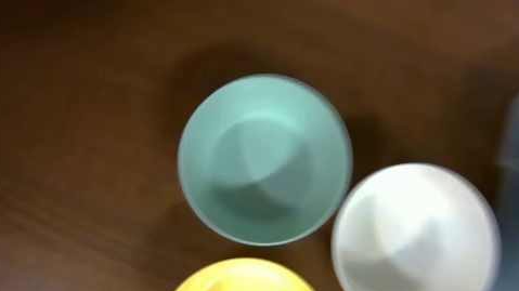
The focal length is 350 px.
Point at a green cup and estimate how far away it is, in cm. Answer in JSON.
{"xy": [266, 146], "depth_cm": 29.3}
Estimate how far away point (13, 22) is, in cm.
28.9
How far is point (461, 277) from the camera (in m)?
0.277
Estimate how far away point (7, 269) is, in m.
0.276
